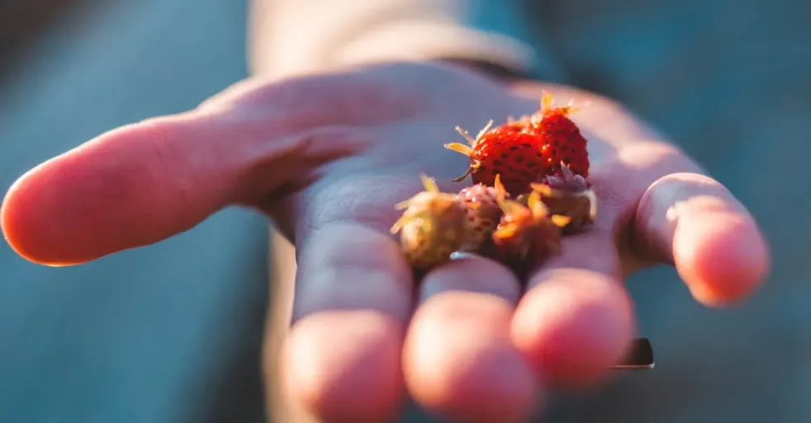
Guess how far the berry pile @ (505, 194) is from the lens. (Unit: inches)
It's about 7.8 inches away.
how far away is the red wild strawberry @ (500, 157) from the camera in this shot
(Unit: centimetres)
Estimated at 20.3 centimetres.
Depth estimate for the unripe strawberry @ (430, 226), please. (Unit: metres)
Roughly 0.178 metres from the viewpoint.
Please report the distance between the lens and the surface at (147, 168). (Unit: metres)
Close to 0.187 metres.
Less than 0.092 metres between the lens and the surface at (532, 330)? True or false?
False.
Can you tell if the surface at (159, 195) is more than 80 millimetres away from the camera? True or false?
True.
